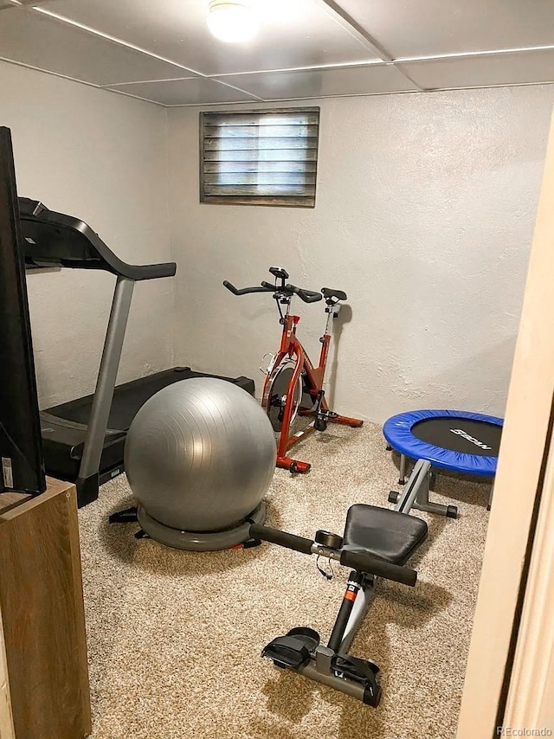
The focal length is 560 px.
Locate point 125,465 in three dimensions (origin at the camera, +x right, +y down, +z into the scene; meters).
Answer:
(-0.69, 0.43, 2.53)

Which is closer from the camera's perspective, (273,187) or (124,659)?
(124,659)

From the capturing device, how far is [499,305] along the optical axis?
3.51 metres

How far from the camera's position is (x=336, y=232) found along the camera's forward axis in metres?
3.92

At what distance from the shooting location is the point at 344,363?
13.5 feet

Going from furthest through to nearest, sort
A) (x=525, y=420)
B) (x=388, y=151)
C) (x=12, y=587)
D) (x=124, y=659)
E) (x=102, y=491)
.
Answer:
(x=388, y=151) > (x=102, y=491) > (x=124, y=659) > (x=12, y=587) > (x=525, y=420)

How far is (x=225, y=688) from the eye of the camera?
1804 millimetres

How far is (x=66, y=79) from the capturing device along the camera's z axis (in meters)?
3.45

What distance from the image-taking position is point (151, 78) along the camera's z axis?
3365mm

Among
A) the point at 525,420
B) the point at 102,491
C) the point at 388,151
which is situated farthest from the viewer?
the point at 388,151

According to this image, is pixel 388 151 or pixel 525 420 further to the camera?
pixel 388 151

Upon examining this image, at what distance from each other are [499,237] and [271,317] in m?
1.70

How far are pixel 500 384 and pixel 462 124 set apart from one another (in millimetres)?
1630

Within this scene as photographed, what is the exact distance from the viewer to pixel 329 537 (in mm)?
1856

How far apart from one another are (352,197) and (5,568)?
3.22 meters

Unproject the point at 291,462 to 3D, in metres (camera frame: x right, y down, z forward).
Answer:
(0.09, 0.55, 3.35)

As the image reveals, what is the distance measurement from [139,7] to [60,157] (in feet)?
5.12

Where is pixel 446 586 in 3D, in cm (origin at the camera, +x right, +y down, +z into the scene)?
(71, 91, 236)

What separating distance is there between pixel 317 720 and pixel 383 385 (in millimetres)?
2580

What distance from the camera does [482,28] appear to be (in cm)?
227

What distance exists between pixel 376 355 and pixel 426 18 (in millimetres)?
2203

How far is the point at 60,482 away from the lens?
1.49 m

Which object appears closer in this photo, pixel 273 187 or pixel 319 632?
pixel 319 632
